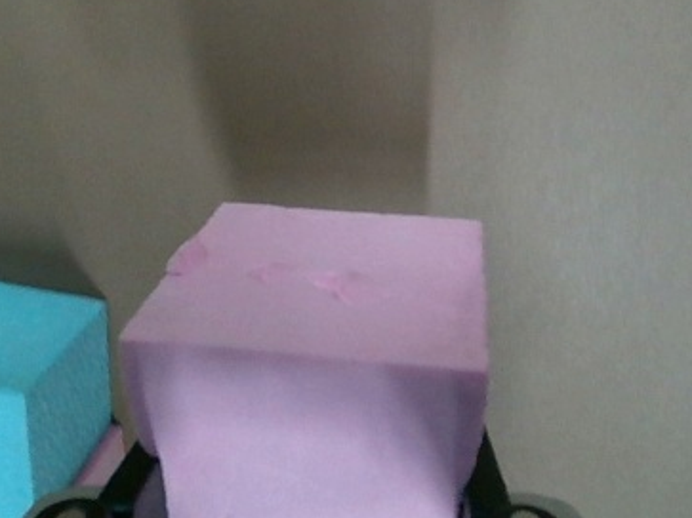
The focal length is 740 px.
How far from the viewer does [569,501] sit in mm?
290

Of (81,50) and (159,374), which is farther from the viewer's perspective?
(81,50)

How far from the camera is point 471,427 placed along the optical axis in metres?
0.124

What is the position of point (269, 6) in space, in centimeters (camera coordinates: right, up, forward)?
(-2.4, 7.8, 22.4)

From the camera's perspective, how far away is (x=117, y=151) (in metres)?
0.254

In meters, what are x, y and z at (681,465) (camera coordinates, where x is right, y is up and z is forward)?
(0.124, -0.076, 0.276)

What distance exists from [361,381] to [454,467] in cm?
2.3

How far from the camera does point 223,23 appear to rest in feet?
0.749

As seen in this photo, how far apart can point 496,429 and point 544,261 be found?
0.235 feet

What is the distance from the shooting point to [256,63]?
0.233m

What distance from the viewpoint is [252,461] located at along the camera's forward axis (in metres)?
0.133

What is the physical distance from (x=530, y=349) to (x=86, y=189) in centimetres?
16.7

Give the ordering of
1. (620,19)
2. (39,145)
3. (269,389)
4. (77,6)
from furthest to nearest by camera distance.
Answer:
(39,145) → (77,6) → (620,19) → (269,389)

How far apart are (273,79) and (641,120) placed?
0.116 meters

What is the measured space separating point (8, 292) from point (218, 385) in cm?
18.8

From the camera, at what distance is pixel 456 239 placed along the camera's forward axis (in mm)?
158

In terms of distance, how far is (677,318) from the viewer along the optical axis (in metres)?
0.250

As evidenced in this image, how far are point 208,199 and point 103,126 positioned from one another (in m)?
0.043

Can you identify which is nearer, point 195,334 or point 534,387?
point 195,334

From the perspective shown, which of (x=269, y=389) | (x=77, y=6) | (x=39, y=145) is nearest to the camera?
(x=269, y=389)

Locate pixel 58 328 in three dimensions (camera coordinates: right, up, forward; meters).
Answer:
(-0.101, -0.024, 0.266)

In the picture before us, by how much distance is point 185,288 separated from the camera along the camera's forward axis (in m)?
0.139

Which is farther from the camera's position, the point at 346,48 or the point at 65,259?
the point at 65,259
